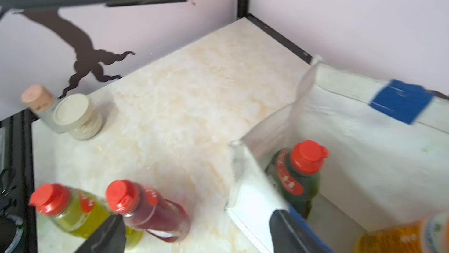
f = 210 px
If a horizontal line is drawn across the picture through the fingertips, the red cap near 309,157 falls above it.
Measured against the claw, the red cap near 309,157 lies right.
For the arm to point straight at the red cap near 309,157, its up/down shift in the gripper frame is 1.8 inches down.
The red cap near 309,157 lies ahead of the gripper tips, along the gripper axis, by 4.0 inches.
